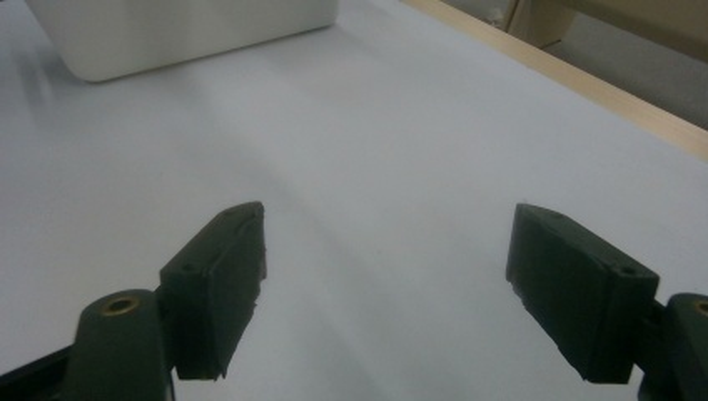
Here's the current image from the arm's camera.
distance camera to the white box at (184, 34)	12.5 inches
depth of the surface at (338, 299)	7.6 inches
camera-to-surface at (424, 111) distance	12.2 inches
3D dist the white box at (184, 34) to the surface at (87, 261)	8.4 inches
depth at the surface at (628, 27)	53.3 inches
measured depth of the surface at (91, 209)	8.7 inches
